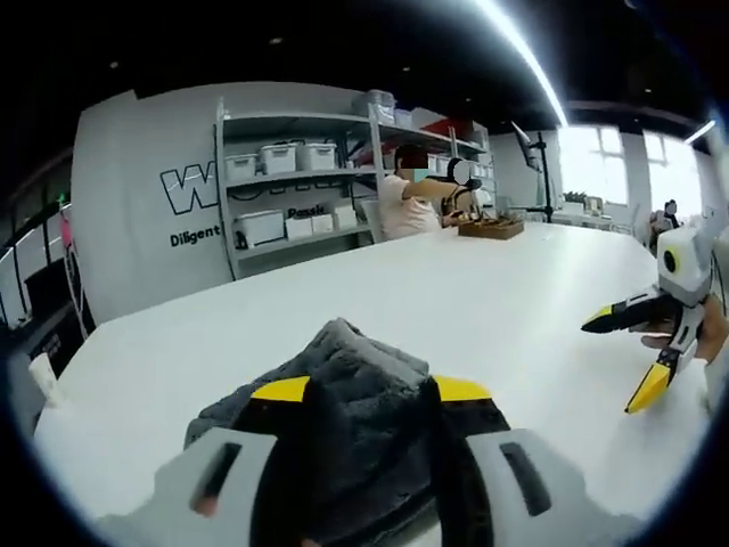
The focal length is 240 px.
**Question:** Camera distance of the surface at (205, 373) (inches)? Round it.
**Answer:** 10 inches

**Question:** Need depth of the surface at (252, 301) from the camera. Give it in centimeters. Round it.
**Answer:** 53 centimeters

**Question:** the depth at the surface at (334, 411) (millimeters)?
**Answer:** 96 millimeters

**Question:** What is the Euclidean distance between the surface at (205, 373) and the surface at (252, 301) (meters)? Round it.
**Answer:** 0.28 meters

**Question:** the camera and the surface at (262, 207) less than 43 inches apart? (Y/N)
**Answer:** N

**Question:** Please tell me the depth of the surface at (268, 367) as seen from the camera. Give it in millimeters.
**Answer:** 284 millimeters

